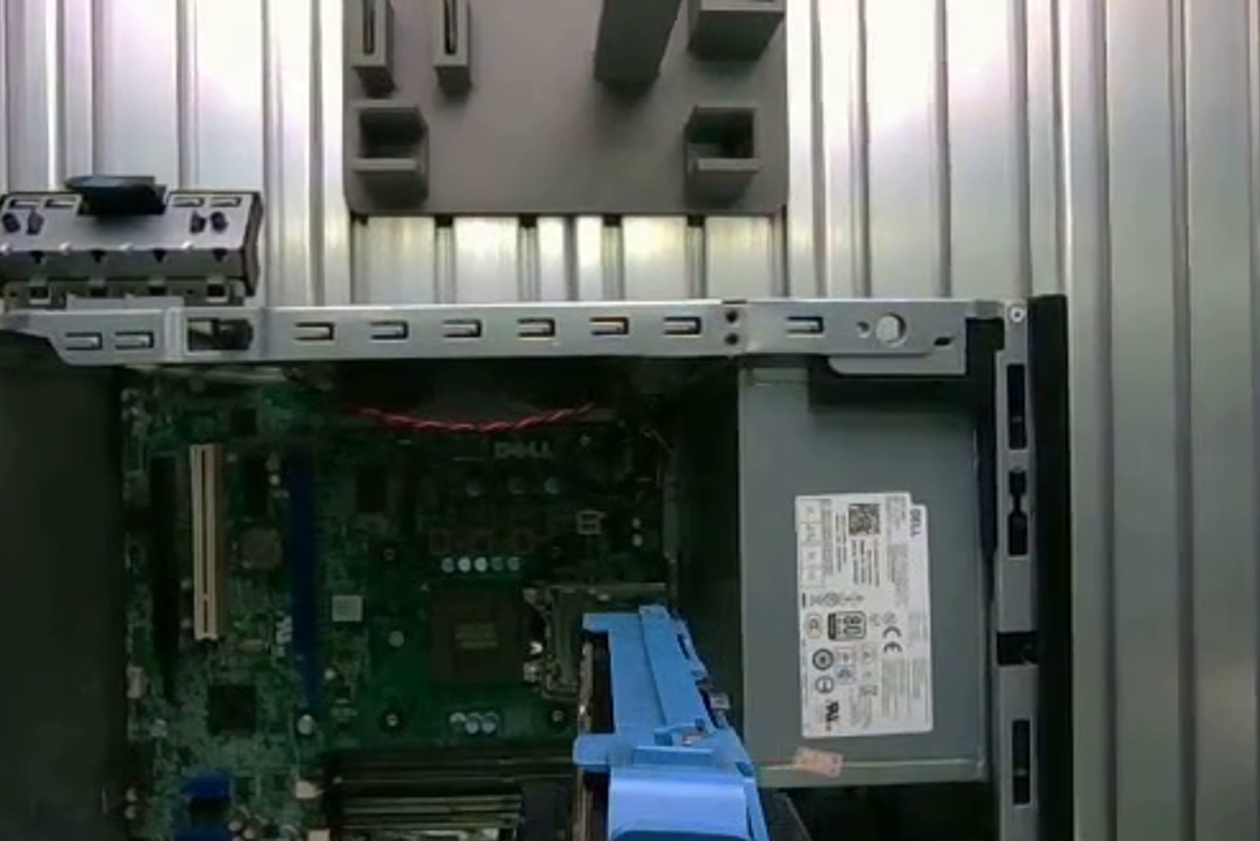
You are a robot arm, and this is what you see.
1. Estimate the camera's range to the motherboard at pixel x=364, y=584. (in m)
About 0.456 metres
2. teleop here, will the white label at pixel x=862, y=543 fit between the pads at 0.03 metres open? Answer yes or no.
No
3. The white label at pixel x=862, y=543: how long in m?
About 0.077 metres
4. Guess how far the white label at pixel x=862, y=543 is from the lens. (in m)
About 0.323 metres
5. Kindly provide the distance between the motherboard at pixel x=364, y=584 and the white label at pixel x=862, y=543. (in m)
About 0.234 metres
